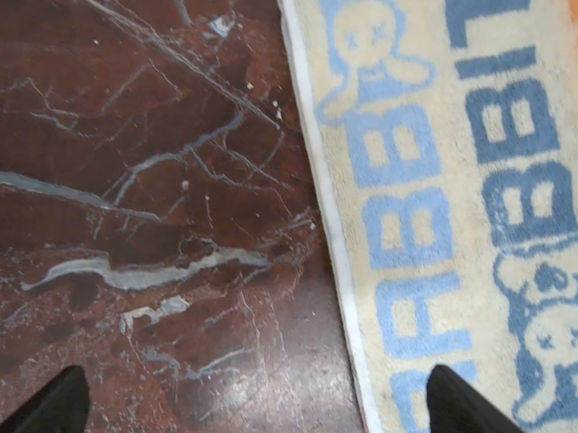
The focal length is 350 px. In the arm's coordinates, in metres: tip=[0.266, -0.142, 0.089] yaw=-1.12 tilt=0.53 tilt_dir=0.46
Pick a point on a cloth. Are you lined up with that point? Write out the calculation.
Cloth: at (522, 67)
Where the gripper would land: (254, 306)
Error right in the image ~ 0.135 m
Error up in the image ~ 0.113 m
Image right, in the arm's axes = (cos(yaw), sin(yaw)) = (cos(-1.12), sin(-1.12)) = (0.436, -0.900)
Image up, in the arm's axes = (-sin(yaw), cos(yaw)) = (0.900, 0.436)
Move = error right * image right + error up * image up = 0.135 * (0.436, -0.900) + 0.113 * (0.900, 0.436) = (0.161, -0.072) m
Goal = tip + move = (0.266, -0.142) + (0.161, -0.072) = (0.427, -0.214) m
Length of the move = sqrt(0.161**2 + (-0.072)**2) = 0.176 m
Lined up (within 0.02 m)? 0.176 >= 0.02, so no
